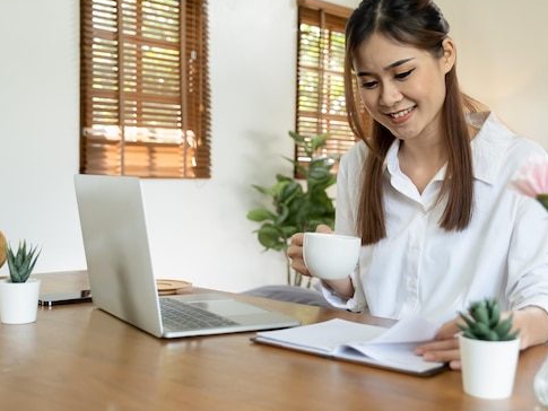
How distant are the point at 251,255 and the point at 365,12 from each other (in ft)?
11.3

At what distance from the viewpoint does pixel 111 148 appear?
4.10 metres

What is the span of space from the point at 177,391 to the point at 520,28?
18.1ft

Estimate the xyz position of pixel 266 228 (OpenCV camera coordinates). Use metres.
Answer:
(-0.05, 0.14, 4.65)

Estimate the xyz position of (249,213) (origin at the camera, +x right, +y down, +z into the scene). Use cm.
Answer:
(-14, 5, 459)

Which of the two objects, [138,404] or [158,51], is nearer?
[138,404]

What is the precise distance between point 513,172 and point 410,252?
0.83 feet

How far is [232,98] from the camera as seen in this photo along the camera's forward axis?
4704 mm

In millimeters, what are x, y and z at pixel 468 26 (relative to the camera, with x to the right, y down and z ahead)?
(1524, -1405, 6154)

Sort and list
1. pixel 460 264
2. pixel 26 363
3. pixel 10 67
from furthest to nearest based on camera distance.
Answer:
1. pixel 10 67
2. pixel 460 264
3. pixel 26 363

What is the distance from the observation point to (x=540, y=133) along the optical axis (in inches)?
225

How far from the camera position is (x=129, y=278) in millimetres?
1271

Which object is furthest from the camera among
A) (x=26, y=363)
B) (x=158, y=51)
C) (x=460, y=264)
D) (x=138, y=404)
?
(x=158, y=51)

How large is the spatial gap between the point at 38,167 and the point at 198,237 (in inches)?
42.7

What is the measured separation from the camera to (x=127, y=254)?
125 centimetres

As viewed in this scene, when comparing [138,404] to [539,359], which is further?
[539,359]

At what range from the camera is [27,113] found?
3744 mm

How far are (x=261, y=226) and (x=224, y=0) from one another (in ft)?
4.45

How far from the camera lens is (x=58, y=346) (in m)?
1.18

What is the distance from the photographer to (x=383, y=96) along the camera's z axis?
151 cm

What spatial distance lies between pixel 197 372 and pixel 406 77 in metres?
0.75

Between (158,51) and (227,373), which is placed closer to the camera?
(227,373)

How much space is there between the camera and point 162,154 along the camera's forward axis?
4374 mm
